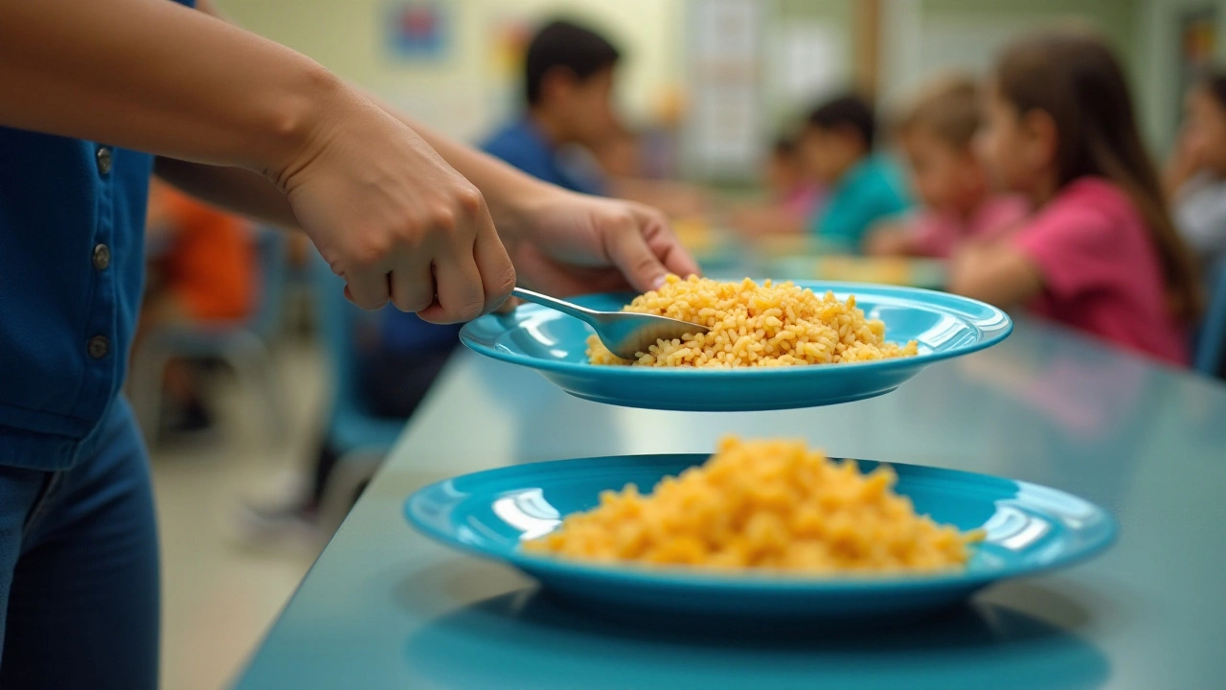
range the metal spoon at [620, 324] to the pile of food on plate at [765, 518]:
238 millimeters
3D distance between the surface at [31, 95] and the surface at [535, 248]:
378 millimeters
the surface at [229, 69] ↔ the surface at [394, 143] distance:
75 millimeters
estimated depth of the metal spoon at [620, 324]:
878 millimeters
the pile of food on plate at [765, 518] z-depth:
658 millimeters
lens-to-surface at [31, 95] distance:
695 millimeters
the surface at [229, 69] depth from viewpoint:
724 millimeters
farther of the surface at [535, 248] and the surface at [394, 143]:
the surface at [535, 248]
